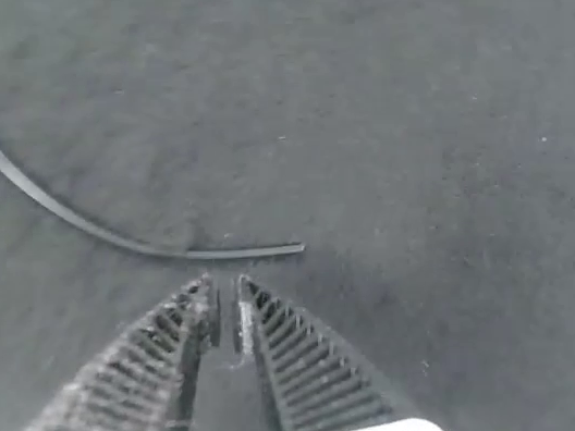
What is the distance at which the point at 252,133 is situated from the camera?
187mm

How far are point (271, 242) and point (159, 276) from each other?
0.042 metres

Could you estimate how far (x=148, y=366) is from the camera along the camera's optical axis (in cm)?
9.3

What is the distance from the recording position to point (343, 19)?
0.204 meters

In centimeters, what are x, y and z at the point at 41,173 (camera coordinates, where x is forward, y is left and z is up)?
(16.8, 8.4, 1.4)

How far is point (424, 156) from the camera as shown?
0.201 metres

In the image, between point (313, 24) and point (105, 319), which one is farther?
point (313, 24)

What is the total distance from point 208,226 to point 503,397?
130 mm

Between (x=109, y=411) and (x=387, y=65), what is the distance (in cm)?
17.0

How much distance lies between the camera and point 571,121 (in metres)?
0.219

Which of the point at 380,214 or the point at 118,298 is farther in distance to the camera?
the point at 380,214

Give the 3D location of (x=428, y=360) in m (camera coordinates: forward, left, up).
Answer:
(0.185, -0.053, -0.055)

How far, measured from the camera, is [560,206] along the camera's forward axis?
0.689 feet

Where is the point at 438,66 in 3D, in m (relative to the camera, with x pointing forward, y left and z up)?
(0.210, -0.063, 0.062)

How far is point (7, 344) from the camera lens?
0.155 metres

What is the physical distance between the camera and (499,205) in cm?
20.4

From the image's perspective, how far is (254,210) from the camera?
0.594 ft

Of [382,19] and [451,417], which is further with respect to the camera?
[382,19]

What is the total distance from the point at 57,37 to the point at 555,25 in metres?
0.210

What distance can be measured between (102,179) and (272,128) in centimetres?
6.5

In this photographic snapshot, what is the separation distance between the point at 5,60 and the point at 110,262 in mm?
80
